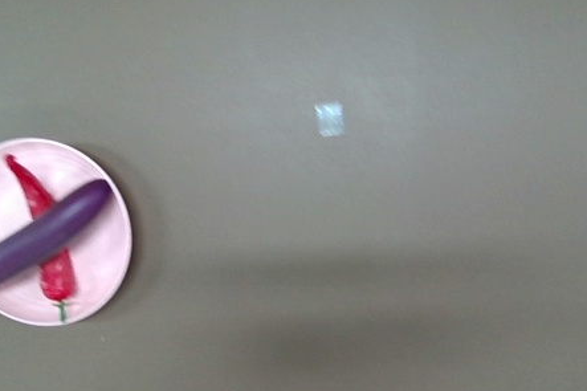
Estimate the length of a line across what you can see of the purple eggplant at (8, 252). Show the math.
Real span ≈ 3.4 cm
Opposite edges: (2, 242), (20, 271)
Span in pixels = √((20 - 2)² + (271 - 242)²) = 34 px
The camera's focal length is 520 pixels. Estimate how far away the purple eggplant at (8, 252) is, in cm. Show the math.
Depth = focal length · real span / span in pixels = 520 · 3.4 / 34 = 52.0 cm
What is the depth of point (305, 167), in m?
0.535
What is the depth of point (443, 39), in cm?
50.9
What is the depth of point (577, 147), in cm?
51.5
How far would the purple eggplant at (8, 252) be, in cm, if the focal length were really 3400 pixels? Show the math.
Depth = focal length · real span / span in pixels = 3400 · 3.4 / 34 = 340.0 cm
